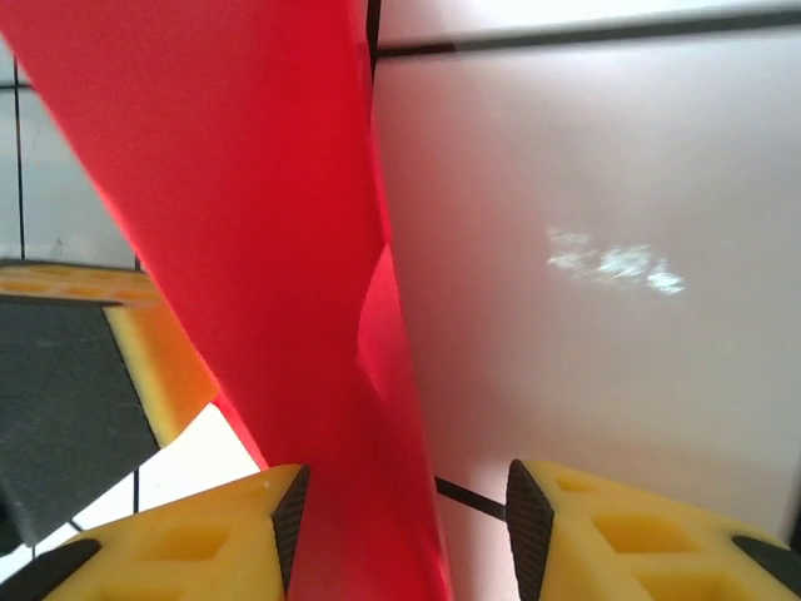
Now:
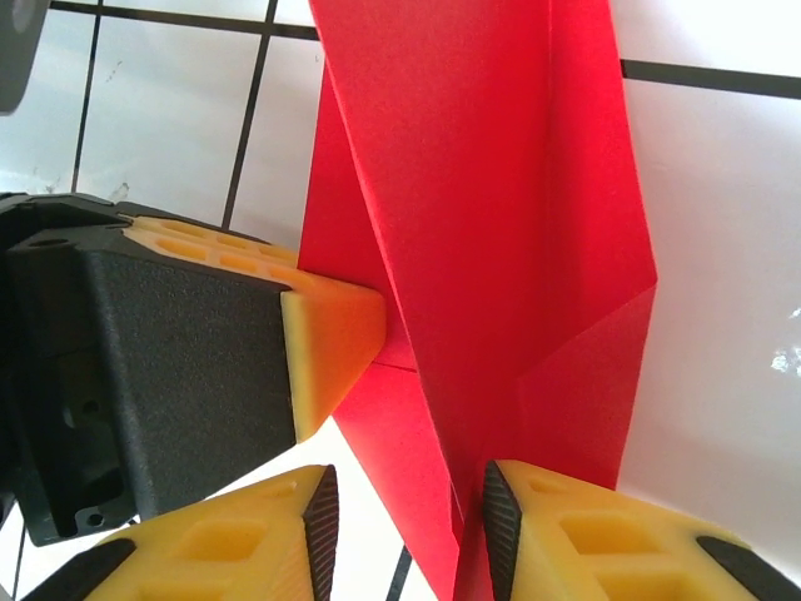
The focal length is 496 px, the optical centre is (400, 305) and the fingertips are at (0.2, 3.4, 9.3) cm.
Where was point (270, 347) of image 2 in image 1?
[108, 361]
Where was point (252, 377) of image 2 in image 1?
[97, 391]
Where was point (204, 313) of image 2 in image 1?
[30, 338]
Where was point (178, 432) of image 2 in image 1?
[35, 452]
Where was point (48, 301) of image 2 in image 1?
out of view
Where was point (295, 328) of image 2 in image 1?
[129, 340]
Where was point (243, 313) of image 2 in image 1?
[71, 333]
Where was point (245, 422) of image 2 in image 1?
[102, 434]
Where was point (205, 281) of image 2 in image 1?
[25, 308]
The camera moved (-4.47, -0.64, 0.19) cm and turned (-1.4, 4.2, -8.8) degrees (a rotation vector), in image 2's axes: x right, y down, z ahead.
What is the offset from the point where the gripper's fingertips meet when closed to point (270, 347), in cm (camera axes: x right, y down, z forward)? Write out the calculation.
Same point in image 1: (108, 361)
Lens distortion: small
Corrected for the turn = (108, 361) rotated by (1.4, -4.2, 8.8) degrees = (53, 301)
Parallax in x = 53 - 270 = -217 px
Pixels from centre = 53 - 400 = -347 px
Depth = (focal length * move right - pixels from centre * move ahead) / parallax = (496 * (-4.47) - (-347) * 0.19) / (-217) = (-2217.12 - (-65.93)) / (-217) = -2151.19 / (-217) = 9.9 cm
Right of the camera = (x - centre x) * depth / focal length = (270 - 400) * 9.9 / 496 = -2.6 cm
Down from the camera = (y - centre y) * depth / focal length = (347 - 305) * 9.9 / 496 = 0.8 cm
From the fingertips = (right, down, depth) - fingertips = (-2.6, 0.8, 9.9) - (0.2, 3.4, 9.3) = (-2.8, -2.6, 0.6) cm
Is that point where the fingertips would close? no
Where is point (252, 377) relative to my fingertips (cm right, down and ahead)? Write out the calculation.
Same point in image 1: (97, 391)
Lens distortion: small
Corrected for the turn = (97, 391) rotated by (1.4, -4.2, 8.8) degrees = (36, 330)
Parallax in x = 36 - 252 = -216 px
Pixels from centre = 36 - 400 = -364 px
Depth = (focal length * move right - pixels from centre * move ahead) / parallax = (496 * (-4.47) - (-364) * 0.19) / (-216) = (-2217.12 - (-69.16)) / (-216) = -2147.96 / (-216) = 9.9 cm
Right of the camera = (x - centre x) * depth / focal length = (252 - 400) * 9.9 / 496 = -3.0 cm
Down from the camera = (y - centre y) * depth / focal length = (377 - 305) * 9.9 / 496 = 1.4 cm
From the fingertips = (right, down, depth) - fingertips = (-3.0, 1.4, 9.9) - (0.2, 3.4, 9.3) = (-3.2, -2.0, 0.6) cm
Is that point where the fingertips would close? maybe
